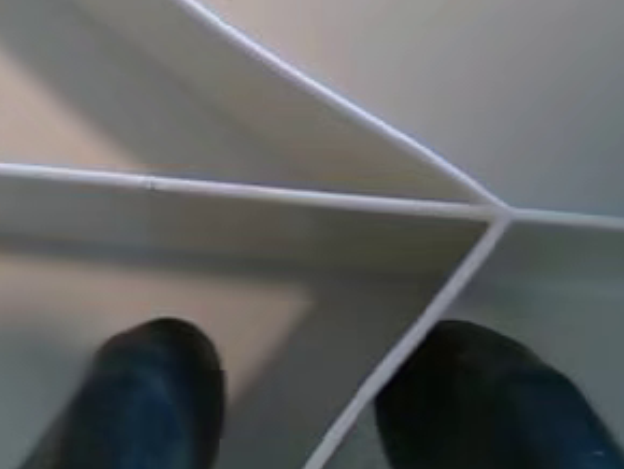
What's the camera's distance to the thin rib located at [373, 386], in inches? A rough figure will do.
It's 4 inches away.

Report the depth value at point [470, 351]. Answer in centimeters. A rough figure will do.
It's 8 centimeters away.

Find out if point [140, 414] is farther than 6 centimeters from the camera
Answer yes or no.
yes

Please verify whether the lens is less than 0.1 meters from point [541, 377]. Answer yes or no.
yes

